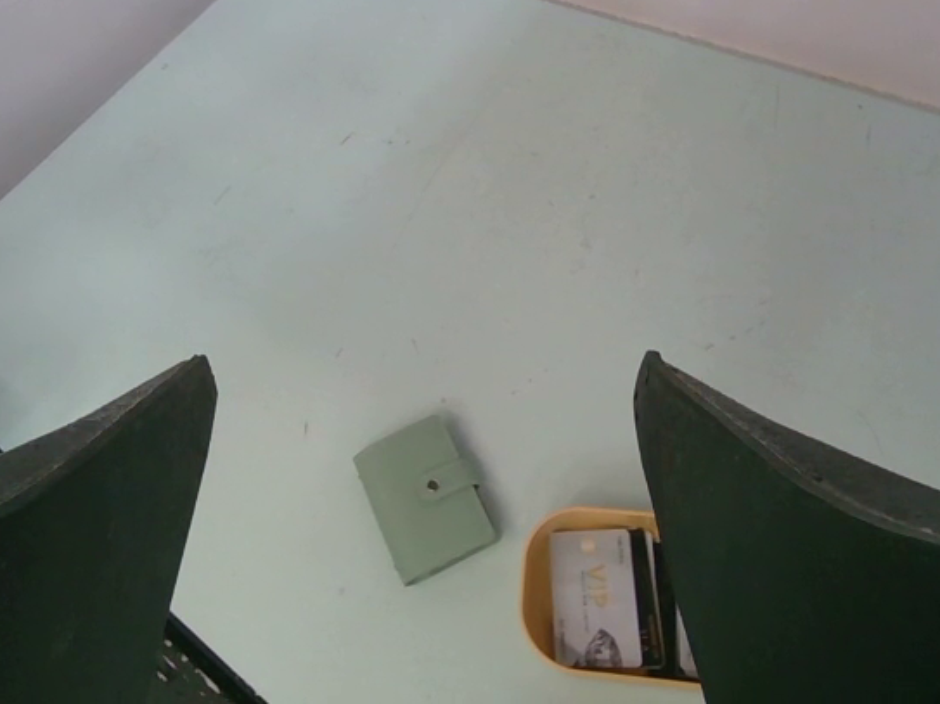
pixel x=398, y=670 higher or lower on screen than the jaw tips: lower
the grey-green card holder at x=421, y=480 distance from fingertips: 417 mm
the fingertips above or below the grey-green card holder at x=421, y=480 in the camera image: above
